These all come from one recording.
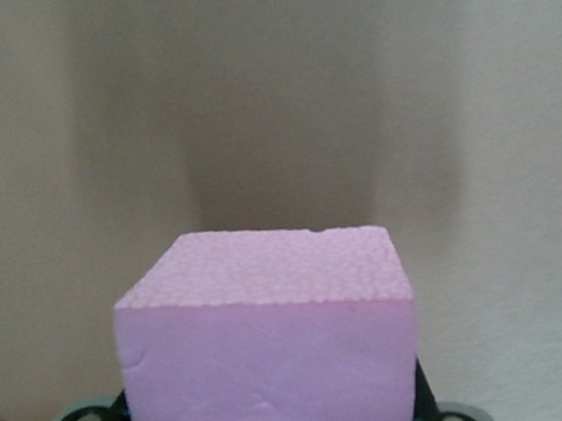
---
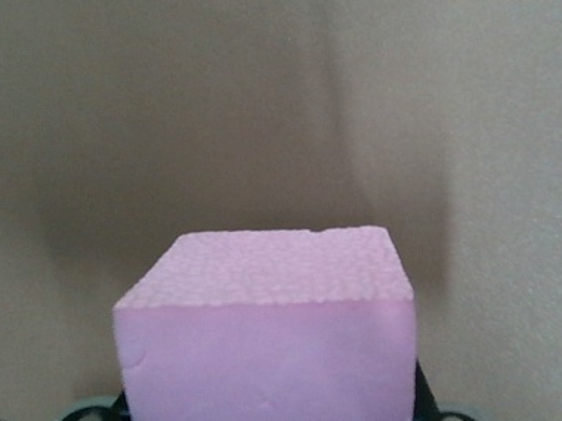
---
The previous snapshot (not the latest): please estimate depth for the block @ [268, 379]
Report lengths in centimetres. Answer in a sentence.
The photo places the block @ [268, 379] at a depth of 11.4 cm.
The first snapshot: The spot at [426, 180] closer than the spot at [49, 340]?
yes
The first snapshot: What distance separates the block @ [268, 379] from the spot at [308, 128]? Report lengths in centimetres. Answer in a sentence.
The estimated distance from the spot at [308, 128] to the block @ [268, 379] is 11.7 cm.
